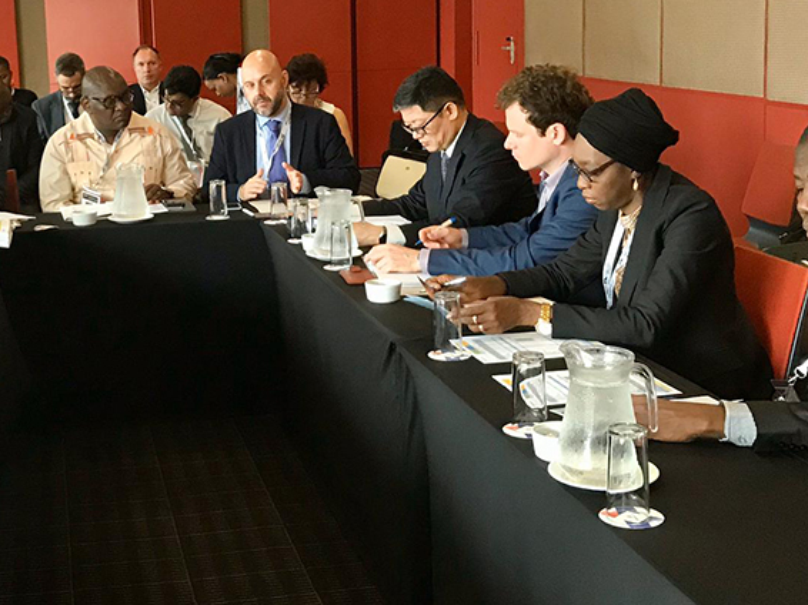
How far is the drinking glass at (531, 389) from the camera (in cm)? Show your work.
Edges: (526, 350), (530, 426)
True size ≈ 13.7 cm
Apparent size = √((530 - 526)² + (426 - 350)²) = 76 px
Focal length ≈ 1270 px
Distance = focal length · true size / apparent size = 1270 · 13.7 / 76 = 228.9 cm
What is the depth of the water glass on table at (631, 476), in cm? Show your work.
Edges: (631, 423), (631, 530)
True size ≈ 15.6 cm
Apparent size = 530 - 423 = 107 px
Distance = focal length · true size / apparent size = 1270 · 15.6 / 107 = 185.2 cm
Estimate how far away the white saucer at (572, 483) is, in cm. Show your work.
Edges: (549, 477), (660, 477)
True size ≈ 17.7 cm
Apparent size = 660 - 549 = 111 px
Distance = focal length · true size / apparent size = 1270 · 17.7 / 111 = 202.5 cm
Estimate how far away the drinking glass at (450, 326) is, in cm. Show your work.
Edges: (449, 290), (448, 361)
True size ≈ 16.3 cm
Apparent size = √((449 - 448)² + (361 - 290)²) = 71 px
Distance = focal length · true size / apparent size = 1270 · 16.3 / 71 = 291.6 cm
